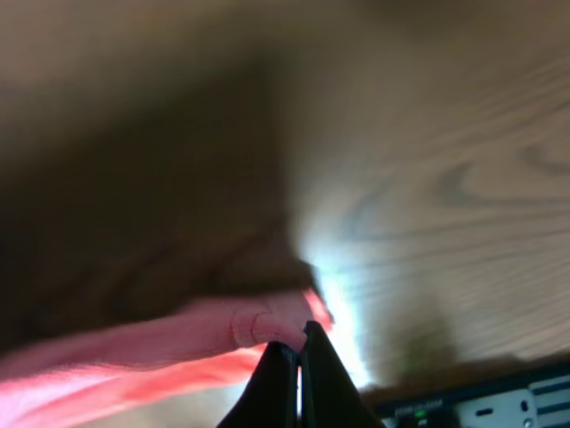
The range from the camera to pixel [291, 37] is 12.8 inches.
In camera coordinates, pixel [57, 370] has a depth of 15.0 inches.
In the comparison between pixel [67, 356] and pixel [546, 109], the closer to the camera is pixel [546, 109].
